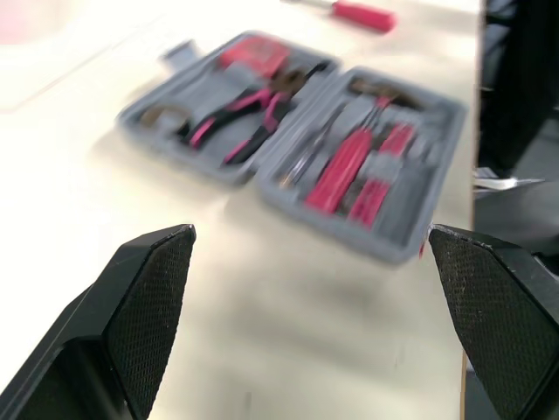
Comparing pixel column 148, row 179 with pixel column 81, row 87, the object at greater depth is pixel column 81, row 87.
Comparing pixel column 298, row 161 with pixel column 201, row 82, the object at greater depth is pixel column 201, row 82.
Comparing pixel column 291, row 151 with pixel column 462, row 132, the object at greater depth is pixel column 462, row 132.
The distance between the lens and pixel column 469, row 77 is 39.4 centimetres.
